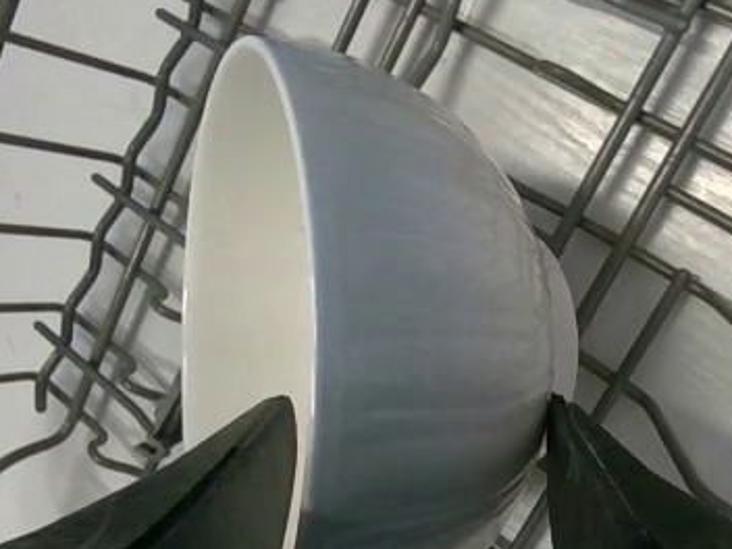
Operator: i need the depth for the spot at (x=604, y=59)
Round it. Reply in plain English.
Robot: The spot at (x=604, y=59) sits 20 cm from the camera.
Operator: i need the depth for the spot at (x=129, y=227)
Round it. Reply in plain English.
Robot: The spot at (x=129, y=227) sits 29 cm from the camera.
Operator: i need the depth for the spot at (x=452, y=7)
Round it. Reply in plain English.
Robot: The spot at (x=452, y=7) sits 22 cm from the camera.
Operator: i need the depth for the spot at (x=379, y=504)
Round it. Reply in plain English.
Robot: The spot at (x=379, y=504) sits 11 cm from the camera.
